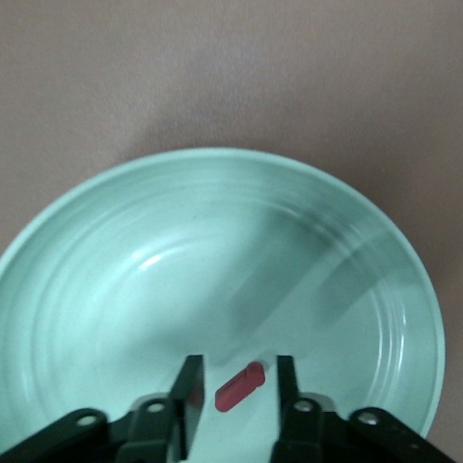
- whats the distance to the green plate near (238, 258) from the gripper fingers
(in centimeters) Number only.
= 5.3
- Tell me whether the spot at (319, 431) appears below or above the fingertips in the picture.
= below
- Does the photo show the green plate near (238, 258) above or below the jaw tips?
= above
